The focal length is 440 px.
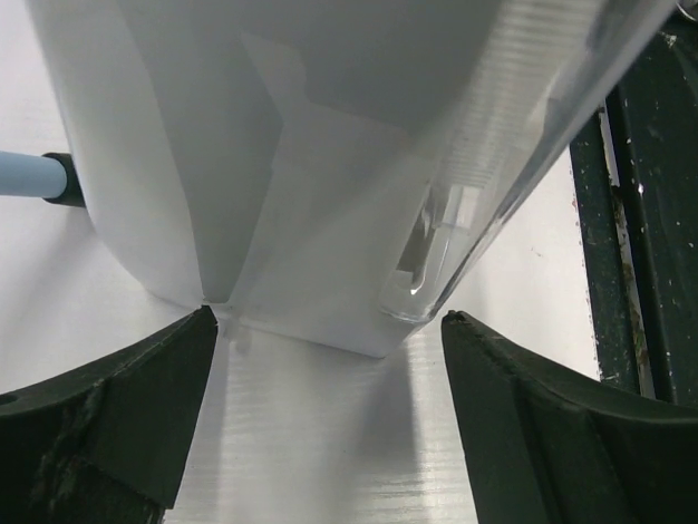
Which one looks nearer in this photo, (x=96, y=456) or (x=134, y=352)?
(x=96, y=456)

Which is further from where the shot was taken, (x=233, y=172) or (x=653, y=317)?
(x=653, y=317)

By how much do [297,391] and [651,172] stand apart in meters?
0.207

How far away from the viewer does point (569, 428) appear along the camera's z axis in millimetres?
68

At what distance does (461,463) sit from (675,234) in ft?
0.515

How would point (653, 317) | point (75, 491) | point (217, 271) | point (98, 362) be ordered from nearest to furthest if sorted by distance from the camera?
point (75, 491)
point (98, 362)
point (217, 271)
point (653, 317)

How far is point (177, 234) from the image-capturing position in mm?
117

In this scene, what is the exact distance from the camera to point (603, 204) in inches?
8.66

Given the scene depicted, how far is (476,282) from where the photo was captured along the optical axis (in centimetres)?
19.1

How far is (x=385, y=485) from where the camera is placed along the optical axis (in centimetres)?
16.6

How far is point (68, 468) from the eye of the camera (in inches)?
2.81

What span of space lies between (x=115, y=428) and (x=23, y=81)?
165 millimetres

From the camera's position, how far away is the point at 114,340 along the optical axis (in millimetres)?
162

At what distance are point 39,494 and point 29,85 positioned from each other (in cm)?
17.7

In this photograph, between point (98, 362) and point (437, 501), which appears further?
point (437, 501)

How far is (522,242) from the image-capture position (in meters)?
0.200

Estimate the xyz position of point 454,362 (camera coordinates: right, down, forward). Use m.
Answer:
(0.034, 0.032, 0.138)

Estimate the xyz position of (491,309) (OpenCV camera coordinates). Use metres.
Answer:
(0.062, 0.021, 0.190)

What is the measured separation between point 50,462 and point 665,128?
0.286m

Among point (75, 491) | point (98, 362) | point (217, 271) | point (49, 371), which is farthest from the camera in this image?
point (49, 371)

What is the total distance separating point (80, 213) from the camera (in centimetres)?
17.0

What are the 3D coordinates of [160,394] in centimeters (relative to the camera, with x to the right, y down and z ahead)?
(-4.7, 3.2, 10.6)

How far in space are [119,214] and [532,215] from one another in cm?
17.1
